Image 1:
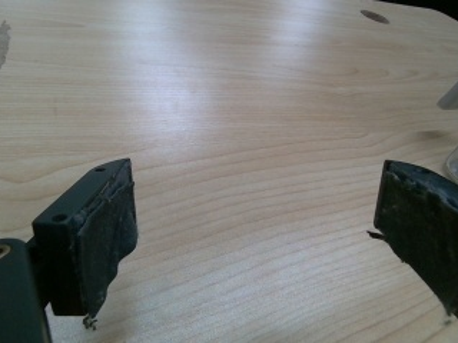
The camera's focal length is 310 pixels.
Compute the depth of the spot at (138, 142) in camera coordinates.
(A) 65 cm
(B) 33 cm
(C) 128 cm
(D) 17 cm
D
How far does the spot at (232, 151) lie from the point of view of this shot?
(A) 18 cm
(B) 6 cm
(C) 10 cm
A
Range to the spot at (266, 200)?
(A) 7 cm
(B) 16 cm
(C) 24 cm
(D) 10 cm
B
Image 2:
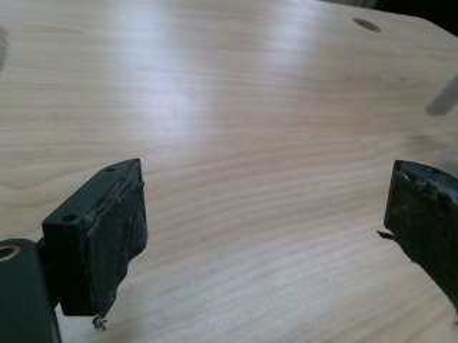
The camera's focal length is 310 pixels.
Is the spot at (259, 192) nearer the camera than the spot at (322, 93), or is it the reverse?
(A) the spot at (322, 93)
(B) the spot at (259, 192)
B
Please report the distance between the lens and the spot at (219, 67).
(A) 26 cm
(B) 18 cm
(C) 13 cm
A
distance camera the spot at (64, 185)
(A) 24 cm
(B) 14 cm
B
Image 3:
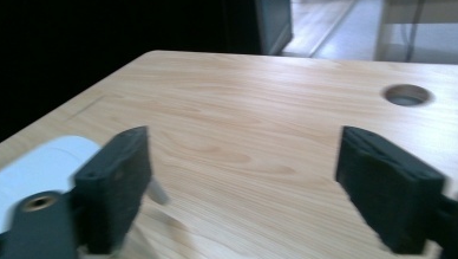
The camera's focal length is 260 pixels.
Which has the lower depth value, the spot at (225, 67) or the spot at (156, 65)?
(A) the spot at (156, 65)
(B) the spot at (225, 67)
B
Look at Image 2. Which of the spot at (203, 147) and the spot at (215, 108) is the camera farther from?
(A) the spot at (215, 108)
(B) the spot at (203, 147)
A
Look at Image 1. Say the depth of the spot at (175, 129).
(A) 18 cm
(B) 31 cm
A
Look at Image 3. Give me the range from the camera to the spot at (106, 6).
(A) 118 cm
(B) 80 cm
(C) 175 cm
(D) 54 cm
B
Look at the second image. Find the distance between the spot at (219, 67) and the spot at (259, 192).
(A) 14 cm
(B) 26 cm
A
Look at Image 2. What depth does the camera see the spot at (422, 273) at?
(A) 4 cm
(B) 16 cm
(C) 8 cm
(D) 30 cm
B
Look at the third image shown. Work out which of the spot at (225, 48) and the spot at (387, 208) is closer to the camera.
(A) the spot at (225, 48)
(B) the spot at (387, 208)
B
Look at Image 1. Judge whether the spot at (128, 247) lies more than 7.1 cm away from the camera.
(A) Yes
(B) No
A
